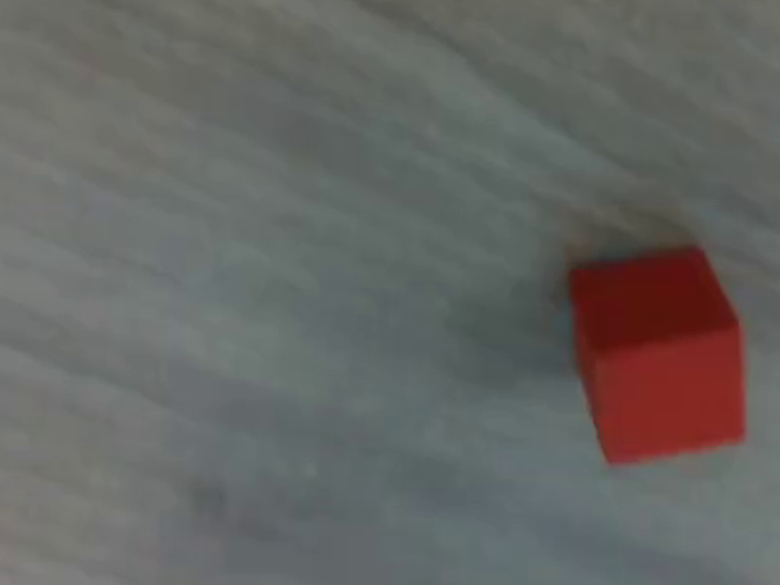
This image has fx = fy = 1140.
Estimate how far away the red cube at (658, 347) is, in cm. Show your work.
True span ≈ 3.5 cm
Endpoints: (643, 257), (677, 451)
Span in the image = sqrt((677 - 643)^2 + (451 - 257)^2) = 197 px
Depth = focal length * true span / span in the image = 1140 * 3.5 / 197 = 20.3 cm
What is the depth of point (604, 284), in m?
0.20
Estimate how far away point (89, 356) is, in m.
0.21
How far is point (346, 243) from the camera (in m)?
0.20
